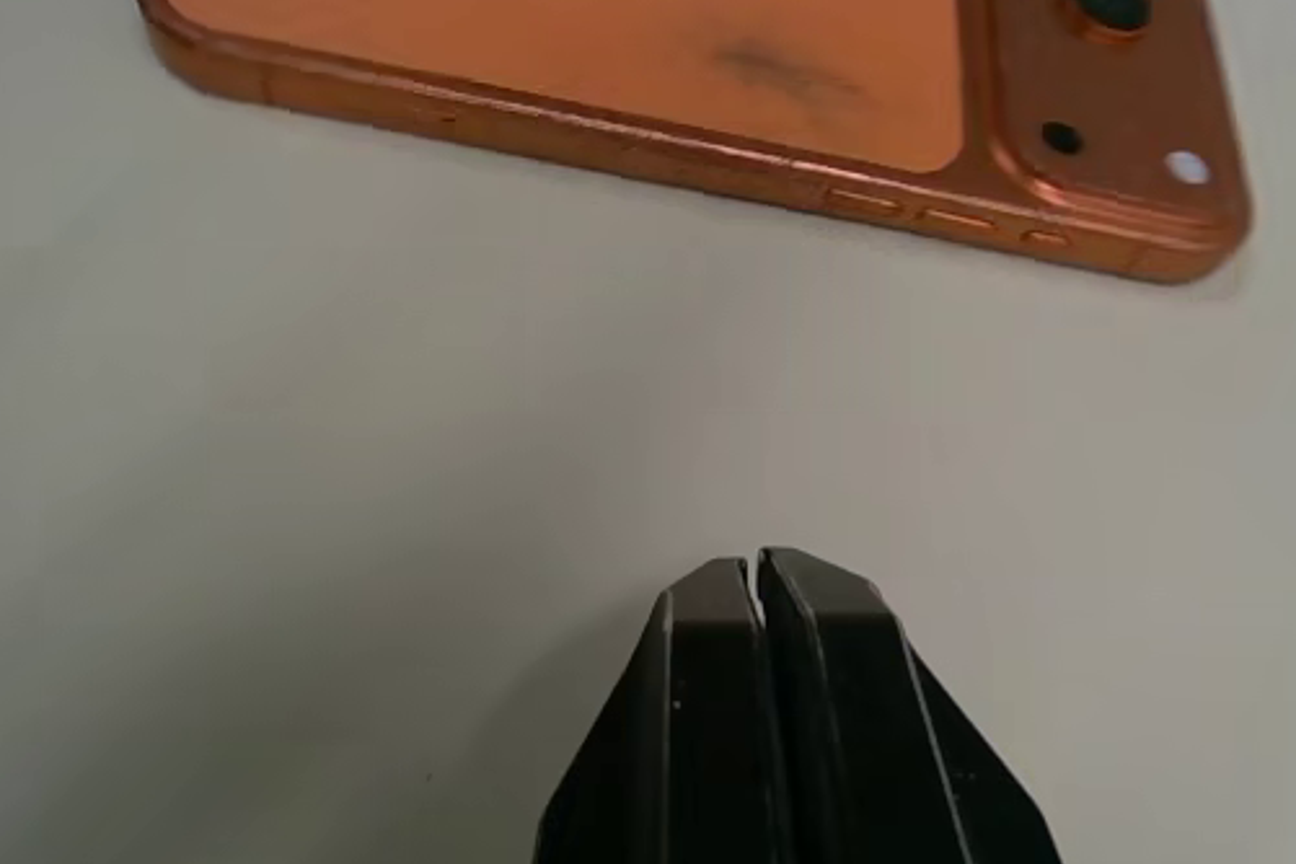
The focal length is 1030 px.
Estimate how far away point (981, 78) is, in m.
0.160
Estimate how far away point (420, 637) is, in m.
0.117
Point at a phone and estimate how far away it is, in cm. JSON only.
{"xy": [989, 81], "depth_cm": 16.0}
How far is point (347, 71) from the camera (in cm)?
13.9
